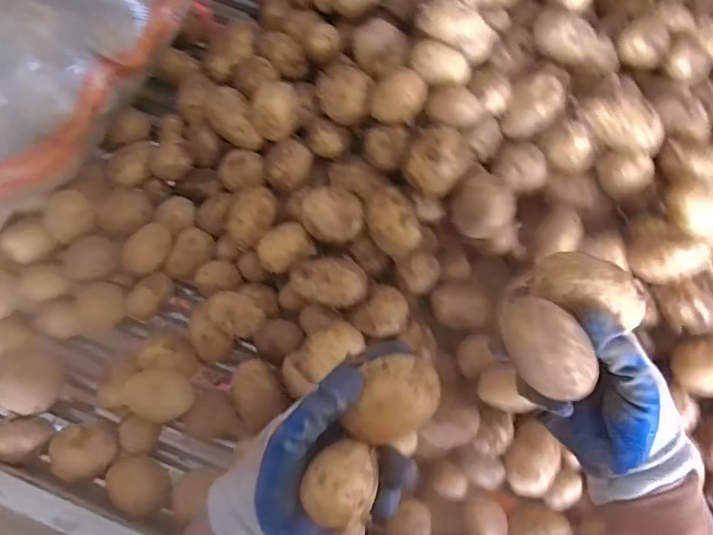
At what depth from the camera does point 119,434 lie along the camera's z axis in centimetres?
52.3

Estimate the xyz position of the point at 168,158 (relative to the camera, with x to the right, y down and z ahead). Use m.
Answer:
(-0.212, -0.123, 0.589)

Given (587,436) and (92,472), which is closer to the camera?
(587,436)

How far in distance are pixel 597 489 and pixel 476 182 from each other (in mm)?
288

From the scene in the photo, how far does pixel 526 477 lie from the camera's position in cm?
48.9

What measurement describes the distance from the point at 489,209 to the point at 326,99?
0.690ft

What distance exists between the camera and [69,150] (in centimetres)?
54.4

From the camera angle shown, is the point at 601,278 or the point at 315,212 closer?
the point at 601,278

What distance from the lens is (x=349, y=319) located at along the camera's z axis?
0.54 meters

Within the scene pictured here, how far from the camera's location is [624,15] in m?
0.66

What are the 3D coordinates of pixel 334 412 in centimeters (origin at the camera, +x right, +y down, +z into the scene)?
(-1.5, 9.4, 33.8)

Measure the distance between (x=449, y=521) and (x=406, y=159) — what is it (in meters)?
0.36

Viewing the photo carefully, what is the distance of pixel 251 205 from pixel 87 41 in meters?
0.24

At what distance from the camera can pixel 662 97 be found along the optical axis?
554mm

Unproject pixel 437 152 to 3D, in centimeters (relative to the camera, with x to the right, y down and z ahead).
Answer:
(7.8, -11.0, 50.1)

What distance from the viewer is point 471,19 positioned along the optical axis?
1.696 ft

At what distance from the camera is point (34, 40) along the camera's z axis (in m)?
0.50

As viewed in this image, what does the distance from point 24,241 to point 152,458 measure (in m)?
0.27

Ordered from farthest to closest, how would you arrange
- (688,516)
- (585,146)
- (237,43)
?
(237,43)
(585,146)
(688,516)

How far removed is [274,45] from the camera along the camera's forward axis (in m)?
0.63

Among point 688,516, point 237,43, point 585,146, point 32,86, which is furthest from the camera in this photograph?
point 237,43

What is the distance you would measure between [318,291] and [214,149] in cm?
22.9
